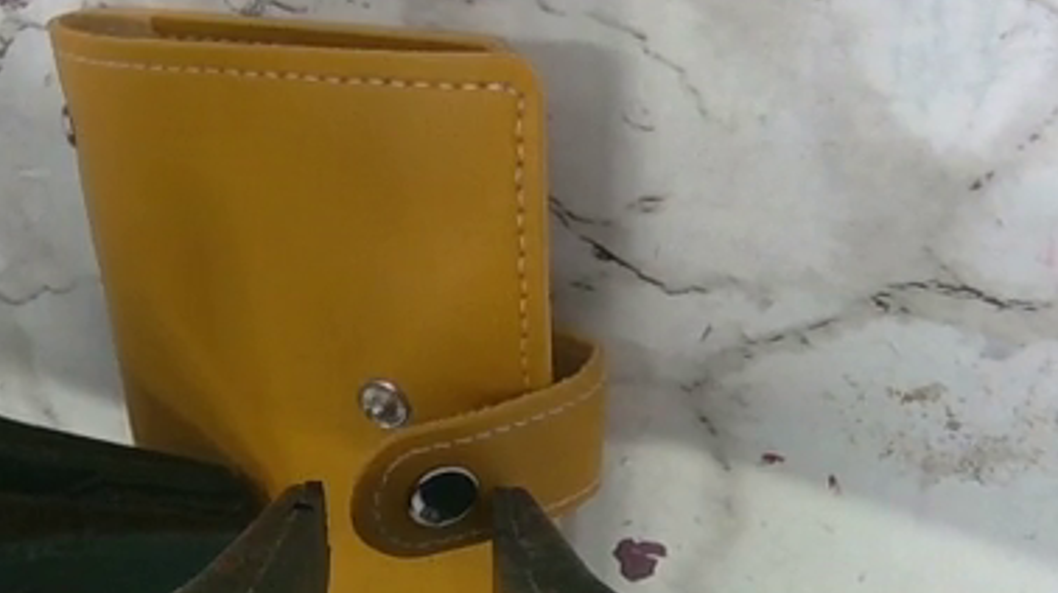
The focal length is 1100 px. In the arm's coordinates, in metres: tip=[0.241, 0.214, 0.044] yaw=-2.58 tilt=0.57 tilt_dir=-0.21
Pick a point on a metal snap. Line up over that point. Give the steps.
Metal snap: pixel (446, 493)
Going straight down, the gripper lands at: (408, 512)
Offset right in the picture ≈ 0.005 m
Offset up in the picture ≈ 0.005 m
Picture right, in the arm's axes = (cos(yaw), sin(yaw)) = (cos(-2.58), sin(-2.58)) = (-0.846, -0.533)
Picture up, in the arm's axes = (-sin(yaw), cos(yaw)) = (0.533, -0.846)
Move = offset right × picture right + offset up × picture up = 0.005 × (-0.846, -0.533) + 0.005 × (0.533, -0.846) = (-0.002, -0.007) m
Target = tip + move = (0.241, 0.214) + (-0.002, -0.007) = (0.239, 0.207) m
Distance to move = √((-0.002)² + (-0.007)²) = 0.007 m
Lined up to begin with (within 0.02 m)? 0.007 < 0.02, so yes
